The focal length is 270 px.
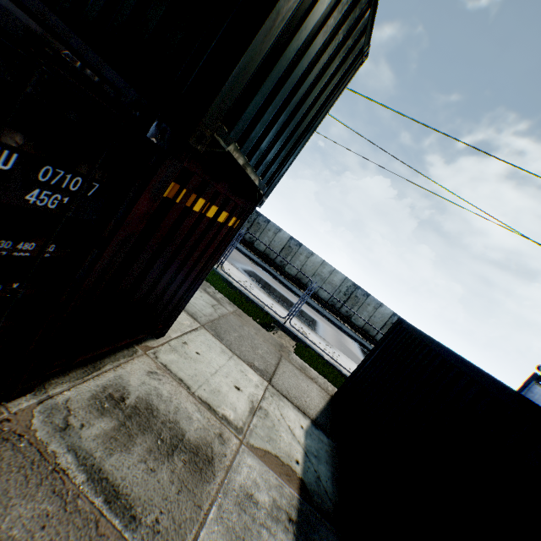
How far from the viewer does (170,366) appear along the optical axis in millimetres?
4520

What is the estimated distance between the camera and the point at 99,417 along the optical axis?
3.04 meters

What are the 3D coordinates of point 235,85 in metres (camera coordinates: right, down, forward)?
(-0.30, -1.57, 2.30)

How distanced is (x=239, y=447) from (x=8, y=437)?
269 cm

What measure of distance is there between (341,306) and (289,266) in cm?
575

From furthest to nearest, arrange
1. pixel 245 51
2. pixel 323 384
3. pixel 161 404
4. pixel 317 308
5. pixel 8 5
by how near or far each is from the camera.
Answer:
pixel 317 308
pixel 323 384
pixel 161 404
pixel 245 51
pixel 8 5

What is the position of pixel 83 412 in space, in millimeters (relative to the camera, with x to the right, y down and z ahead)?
(-2052, 1561, 2965)

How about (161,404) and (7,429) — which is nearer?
(7,429)

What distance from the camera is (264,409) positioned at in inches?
204

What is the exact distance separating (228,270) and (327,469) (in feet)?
31.5

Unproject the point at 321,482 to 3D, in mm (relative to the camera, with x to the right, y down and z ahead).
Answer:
(843, 3489, 4457)

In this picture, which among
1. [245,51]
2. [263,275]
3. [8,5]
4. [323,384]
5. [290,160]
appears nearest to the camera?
[8,5]

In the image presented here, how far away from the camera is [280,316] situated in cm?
1122

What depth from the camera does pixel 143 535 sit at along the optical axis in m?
2.39

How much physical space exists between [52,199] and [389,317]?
24593mm

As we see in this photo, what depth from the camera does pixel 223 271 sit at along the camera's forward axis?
11.7 metres

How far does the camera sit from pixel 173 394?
4.04 m

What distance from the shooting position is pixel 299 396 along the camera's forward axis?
655cm

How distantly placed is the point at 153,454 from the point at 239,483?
1195 mm

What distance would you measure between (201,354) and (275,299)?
10.1 metres

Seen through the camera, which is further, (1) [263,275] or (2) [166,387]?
(1) [263,275]

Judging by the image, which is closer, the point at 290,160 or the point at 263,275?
the point at 290,160

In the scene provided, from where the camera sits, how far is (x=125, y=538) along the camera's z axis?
229 centimetres
